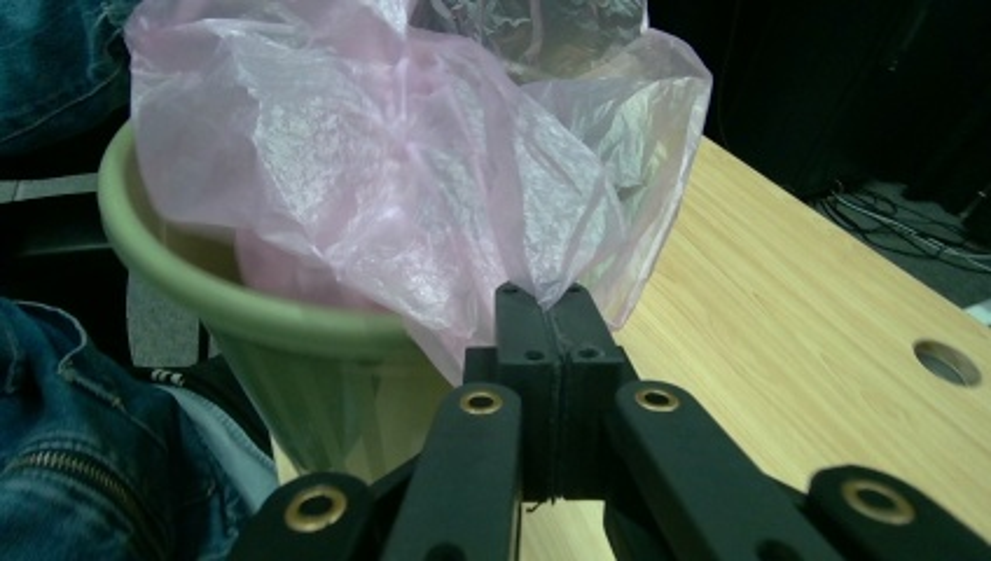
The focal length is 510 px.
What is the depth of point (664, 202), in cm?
14.6
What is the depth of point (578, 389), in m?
0.079
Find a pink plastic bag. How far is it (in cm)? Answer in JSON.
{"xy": [403, 183], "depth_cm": 14.2}
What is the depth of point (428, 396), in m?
0.163
